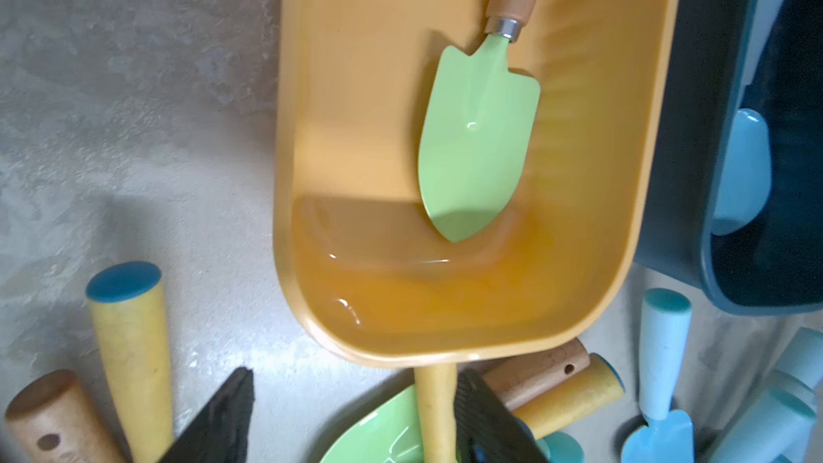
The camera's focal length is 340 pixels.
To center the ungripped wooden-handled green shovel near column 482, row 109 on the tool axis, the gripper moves 6.3 centimeters right and 4.3 centimeters up.
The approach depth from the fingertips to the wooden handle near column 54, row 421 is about 1.8 centimeters.
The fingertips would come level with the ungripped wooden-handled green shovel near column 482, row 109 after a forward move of 12.0 centimeters.
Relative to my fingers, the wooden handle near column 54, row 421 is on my left.
